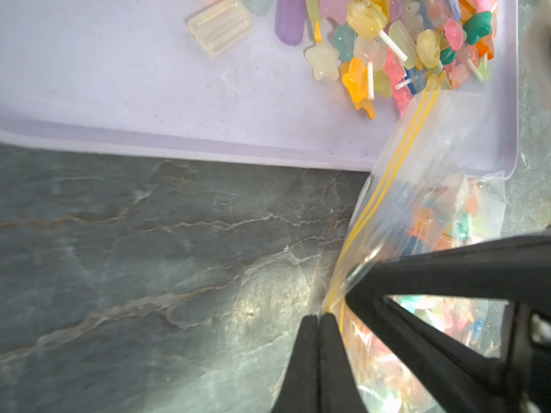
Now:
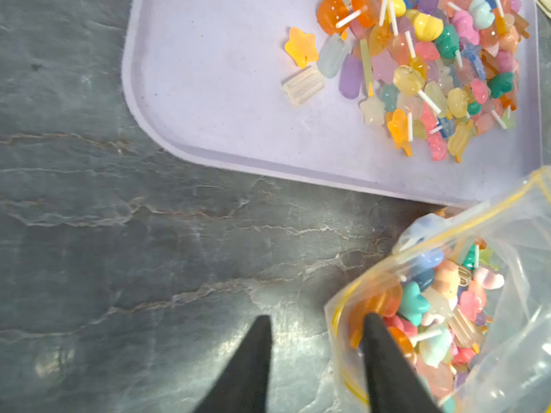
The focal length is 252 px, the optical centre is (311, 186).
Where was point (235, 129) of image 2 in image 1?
[113, 92]
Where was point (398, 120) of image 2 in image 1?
[356, 72]
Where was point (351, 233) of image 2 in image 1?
[303, 218]
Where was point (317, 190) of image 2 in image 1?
[252, 170]
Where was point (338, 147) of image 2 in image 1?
[279, 112]
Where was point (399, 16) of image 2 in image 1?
out of view
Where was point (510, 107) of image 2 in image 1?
[487, 55]
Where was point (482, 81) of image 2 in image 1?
[457, 22]
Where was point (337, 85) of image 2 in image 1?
[273, 26]
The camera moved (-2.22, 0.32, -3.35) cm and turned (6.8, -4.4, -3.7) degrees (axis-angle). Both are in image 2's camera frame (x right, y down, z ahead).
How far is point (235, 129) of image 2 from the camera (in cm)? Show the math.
In image 1: (113, 92)
Lens distortion: small, but non-square pixels can throw off triangulation
Depth ≈ 13.2 cm
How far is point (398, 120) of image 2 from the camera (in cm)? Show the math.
In image 1: (356, 72)
Lens distortion: small, but non-square pixels can throw off triangulation
Depth ≈ 17.7 cm
